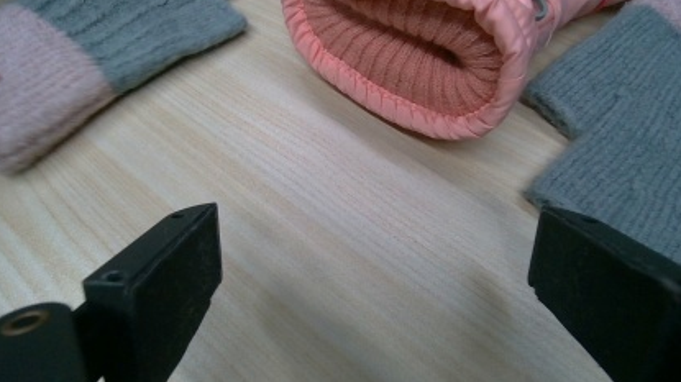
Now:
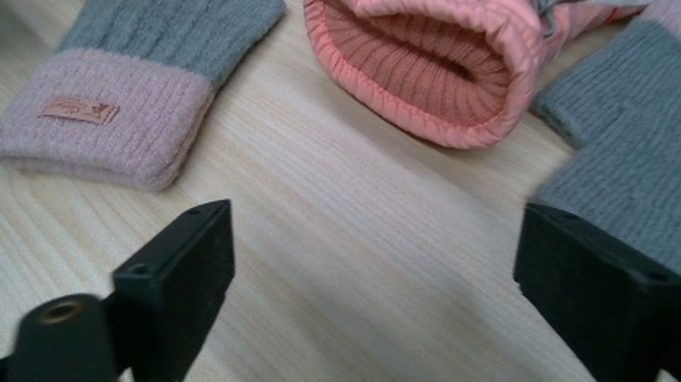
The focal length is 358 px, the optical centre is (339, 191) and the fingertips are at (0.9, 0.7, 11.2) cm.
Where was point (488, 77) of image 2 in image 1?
[477, 61]
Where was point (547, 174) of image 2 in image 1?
[541, 166]
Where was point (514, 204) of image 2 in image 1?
[508, 198]
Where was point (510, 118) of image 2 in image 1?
[503, 103]
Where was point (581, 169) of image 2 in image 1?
[578, 160]
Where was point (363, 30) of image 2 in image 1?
[344, 16]
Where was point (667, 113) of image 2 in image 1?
[664, 100]
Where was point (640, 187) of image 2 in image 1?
[641, 178]
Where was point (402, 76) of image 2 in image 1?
[386, 64]
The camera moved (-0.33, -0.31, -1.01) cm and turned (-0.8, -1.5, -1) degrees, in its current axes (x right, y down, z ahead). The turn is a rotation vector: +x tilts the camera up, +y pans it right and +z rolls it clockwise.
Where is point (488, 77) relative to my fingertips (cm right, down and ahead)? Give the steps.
In image 1: (477, 61)
Lens distortion: small
Corrected for the turn = (477, 61) rotated by (0.8, 1.5, 1) degrees = (491, 56)
Disparity in y = 56 - 77 = -21 px
Pixels from centre = 56 - 191 = -135 px
Depth = (focal length × move down - pixels from centre × move ahead) / disparity = (358 × (-0.31) - (-135) × (-1.01)) / (-21) = (-110.98 - 136.35) / (-21) = -247.33 / (-21) = 11.8 cm
Right of the camera = (x - centre x) × depth / focal length = (488 - 339) × 11.8 / 358 = 4.9 cm
Down from the camera = (y - centre y) × depth / focal length = (77 - 191) × 11.8 / 358 = -3.8 cm
Offset = (right, down, depth) - fingertips = (4.9, -3.8, 11.8) - (0.9, 0.7, 11.2) = (4.0, -4.5, 0.6) cm
Between the fingers? no
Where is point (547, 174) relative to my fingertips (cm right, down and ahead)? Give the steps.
In image 1: (541, 166)
Lens distortion: small
Corrected for the turn = (541, 166) rotated by (0.8, 1.5, 1) degrees = (554, 164)
Disparity in y = 164 - 174 = -10 px
Pixels from centre = 164 - 191 = -27 px
Depth = (focal length × move down - pixels from centre × move ahead) / disparity = (358 × (-0.31) - (-27) × (-1.01)) / (-10) = (-110.98 - 27.27) / (-10) = -138.25 / (-10) = 13.8 cm
Right of the camera = (x - centre x) × depth / focal length = (547 - 339) × 13.8 / 358 = 8.0 cm
Down from the camera = (y - centre y) × depth / focal length = (174 - 191) × 13.8 / 358 = -0.7 cm
Offset = (right, down, depth) - fingertips = (8.0, -0.7, 13.8) - (0.9, 0.7, 11.2) = (7.1, -1.4, 2.6) cm
Between the fingers? no
